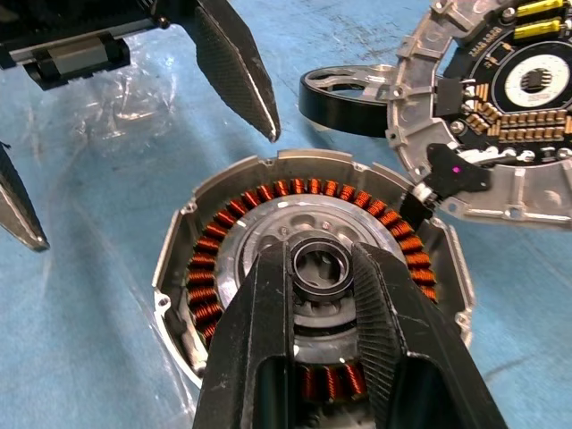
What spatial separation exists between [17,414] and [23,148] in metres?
0.134

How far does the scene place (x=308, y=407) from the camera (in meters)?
0.082

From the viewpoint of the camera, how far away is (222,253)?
109mm

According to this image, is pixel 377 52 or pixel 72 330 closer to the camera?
pixel 72 330

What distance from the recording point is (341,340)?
0.302 feet

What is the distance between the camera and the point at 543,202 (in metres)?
0.097

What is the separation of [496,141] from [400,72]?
0.042 metres

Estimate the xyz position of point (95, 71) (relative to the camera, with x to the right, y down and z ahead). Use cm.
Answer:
(-7.1, -5.5, 13.3)

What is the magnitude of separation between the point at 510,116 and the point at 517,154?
0.012 meters

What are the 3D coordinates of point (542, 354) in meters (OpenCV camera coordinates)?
(0.088, 0.046, 0.118)

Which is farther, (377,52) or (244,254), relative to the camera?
(377,52)

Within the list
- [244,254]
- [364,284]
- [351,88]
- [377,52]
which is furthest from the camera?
[377,52]

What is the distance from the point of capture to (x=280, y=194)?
0.414ft

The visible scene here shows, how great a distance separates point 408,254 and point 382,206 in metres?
0.020

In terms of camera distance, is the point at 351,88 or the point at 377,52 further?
the point at 377,52

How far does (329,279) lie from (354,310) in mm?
12

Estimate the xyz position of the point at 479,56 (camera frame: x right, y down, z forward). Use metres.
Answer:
(0.066, -0.053, 0.115)

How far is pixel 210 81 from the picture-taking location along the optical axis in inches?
5.36

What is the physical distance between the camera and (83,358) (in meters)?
0.116

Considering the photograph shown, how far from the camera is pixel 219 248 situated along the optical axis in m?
0.111

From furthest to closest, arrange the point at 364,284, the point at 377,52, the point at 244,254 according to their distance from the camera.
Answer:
the point at 377,52 → the point at 244,254 → the point at 364,284

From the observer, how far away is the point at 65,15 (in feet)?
0.384
